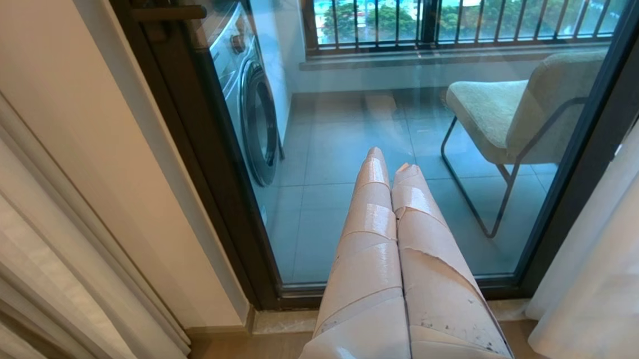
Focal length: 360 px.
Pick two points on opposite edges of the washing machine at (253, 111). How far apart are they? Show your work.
Actual size ≈ 10.5 cm
Edges: (230, 117), (274, 106)
Apparent size = √((274 − 230)² + (117 − 106)²) = 45 px
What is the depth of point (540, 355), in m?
1.16
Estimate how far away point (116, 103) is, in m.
0.66
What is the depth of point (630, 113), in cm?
80.2
